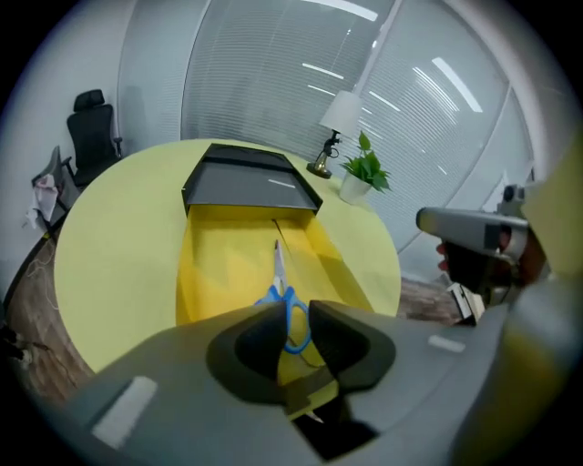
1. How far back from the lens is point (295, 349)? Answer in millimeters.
119 mm
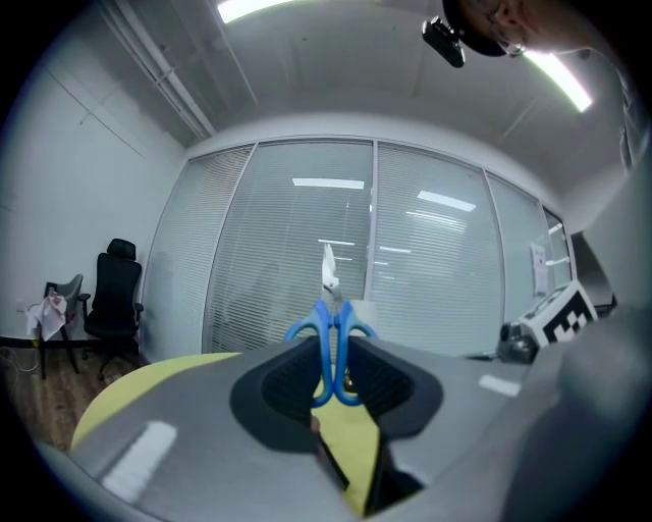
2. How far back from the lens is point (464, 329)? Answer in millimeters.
758 mm
